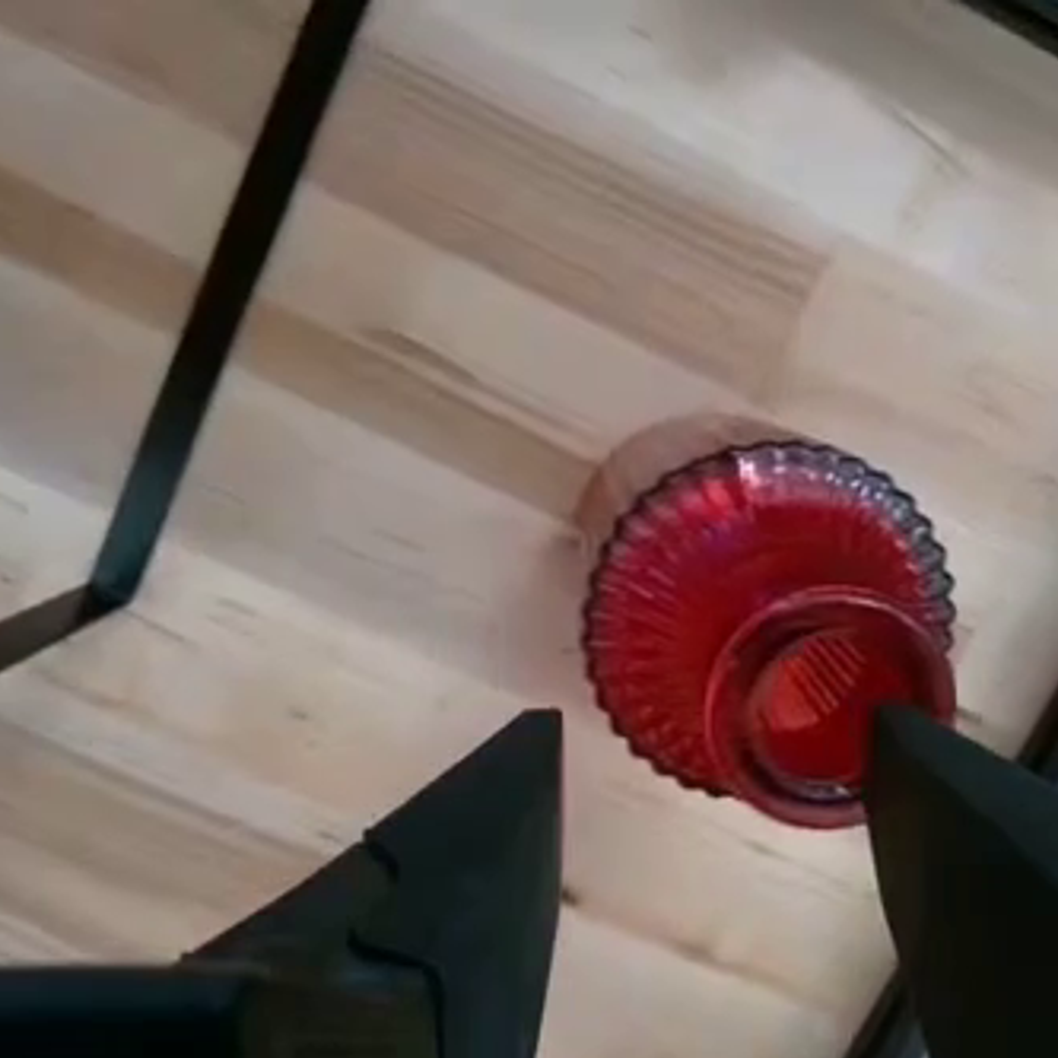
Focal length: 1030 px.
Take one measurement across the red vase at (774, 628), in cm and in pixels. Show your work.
Physical span ~ 5.2 cm
Edges: (654, 770), (895, 487)
Span in the image = sqrt((895 - 654)**2 + (770 - 487)**2) = 372 px
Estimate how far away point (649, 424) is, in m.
0.239
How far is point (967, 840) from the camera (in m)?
0.079
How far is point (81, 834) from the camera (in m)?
0.253
